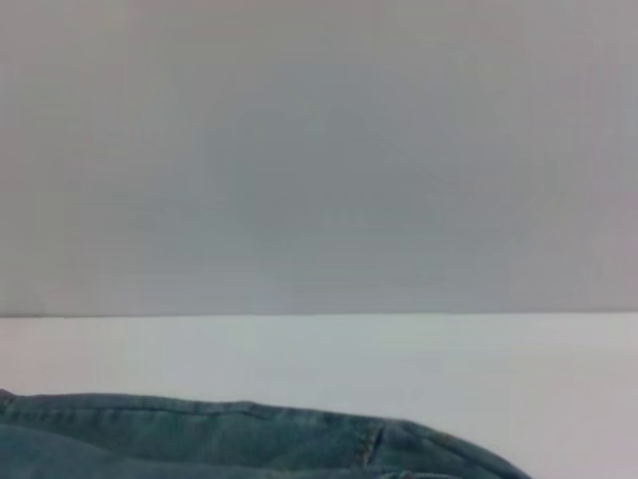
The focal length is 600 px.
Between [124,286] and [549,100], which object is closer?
[549,100]

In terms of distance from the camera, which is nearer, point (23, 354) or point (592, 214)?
point (592, 214)

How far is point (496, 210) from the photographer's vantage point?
363 mm

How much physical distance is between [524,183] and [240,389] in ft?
0.739

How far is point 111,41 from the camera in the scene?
408mm

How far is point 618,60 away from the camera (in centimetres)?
29.7

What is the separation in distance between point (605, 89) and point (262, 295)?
0.286m

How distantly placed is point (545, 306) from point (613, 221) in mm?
68

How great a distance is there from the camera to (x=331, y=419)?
34.2 cm

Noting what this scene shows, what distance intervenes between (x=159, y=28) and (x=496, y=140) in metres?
0.220

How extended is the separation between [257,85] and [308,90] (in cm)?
3.5

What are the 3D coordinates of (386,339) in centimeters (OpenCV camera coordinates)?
(4.0, 6.6, 40.1)

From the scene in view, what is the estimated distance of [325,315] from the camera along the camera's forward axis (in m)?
0.453

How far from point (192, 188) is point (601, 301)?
0.947ft

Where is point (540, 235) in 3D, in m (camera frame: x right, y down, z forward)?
(0.128, -0.004, 0.361)

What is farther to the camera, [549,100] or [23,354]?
[23,354]

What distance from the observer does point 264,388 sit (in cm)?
39.9

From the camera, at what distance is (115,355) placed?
0.509 m

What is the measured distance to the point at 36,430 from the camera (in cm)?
41.6

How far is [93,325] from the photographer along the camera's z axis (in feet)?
1.885

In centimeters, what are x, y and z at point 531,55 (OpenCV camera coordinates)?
(10.4, -9.4, 30.9)
